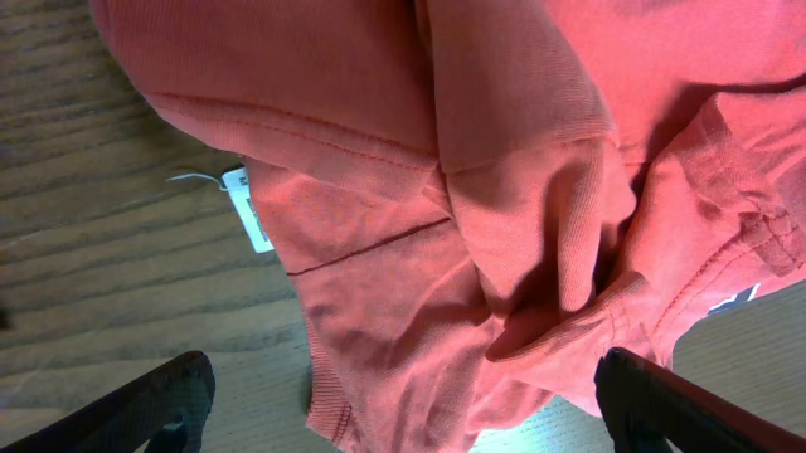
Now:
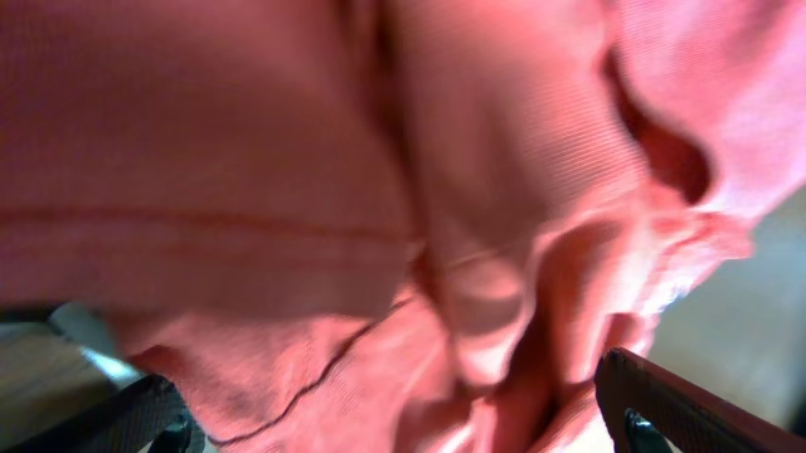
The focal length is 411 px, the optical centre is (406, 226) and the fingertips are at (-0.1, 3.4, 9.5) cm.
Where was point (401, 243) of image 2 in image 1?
[422, 156]
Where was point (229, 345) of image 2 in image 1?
[311, 210]
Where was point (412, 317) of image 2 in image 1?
[446, 234]
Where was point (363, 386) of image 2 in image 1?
[399, 270]
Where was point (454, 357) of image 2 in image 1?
[476, 275]
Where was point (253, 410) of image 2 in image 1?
[317, 254]
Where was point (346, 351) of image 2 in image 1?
[390, 242]
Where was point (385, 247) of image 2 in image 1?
[411, 156]
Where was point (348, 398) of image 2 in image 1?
[383, 271]
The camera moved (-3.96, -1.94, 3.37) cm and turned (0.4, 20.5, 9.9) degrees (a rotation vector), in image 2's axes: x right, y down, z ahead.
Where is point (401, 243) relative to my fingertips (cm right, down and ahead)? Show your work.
Match in image 1: (422, 156)
Lens distortion: small
Without the rotation = (422, 156) rotated by (-0.4, -20.5, -9.9) degrees = (258, 167)
Shift in x = 258 - 401 = -143 px
Pixels from centre = 258 - 406 = -148 px
Depth = (focal length × move right - pixels from centre × move ahead) / shift = (411 × (-3.96) - (-148) × 3.37) / (-143) = (-1627.56 - (-498.76)) / (-143) = -1128.8 / (-143) = 7.9 cm
Right of the camera = (x - centre x) × depth / focal length = (401 - 406) × 7.9 / 411 = -0.1 cm
Down from the camera = (y - centre y) × depth / focal length = (243 - 226) × 7.9 / 411 = 0.3 cm
From the fingertips = (right, down, depth) - fingertips = (-0.1, 0.3, 7.9) - (-0.1, 3.4, 9.5) = (0.0, -3.1, -1.6) cm
Between the fingers? no
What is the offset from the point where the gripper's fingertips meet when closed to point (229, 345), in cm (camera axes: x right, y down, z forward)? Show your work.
Match in image 1: (311, 210)
Lens distortion: small
Without the rotation = (311, 210) rotated by (-0.4, -20.5, -9.9) degrees = (133, 244)
Shift in y = 244 - 345 = -101 px
Pixels from centre = 244 - 226 = 18 px
Depth = (focal length × move down - pixels from centre × move ahead) / shift = (411 × (-1.94) - 18 × 3.37) / (-101) = (-797.34 - 60.66) / (-101) = -858 / (-101) = 8.5 cm
Right of the camera = (x - centre x) × depth / focal length = (229 - 406) × 8.5 / 411 = -3.7 cm
Down from the camera = (y - centre y) × depth / focal length = (345 - 226) × 8.5 / 411 = 2.5 cm
From the fingertips = (right, down, depth) - fingertips = (-3.7, 2.5, 8.5) - (-0.1, 3.4, 9.5) = (-3.6, -0.9, -1.0) cm
Between the fingers? maybe
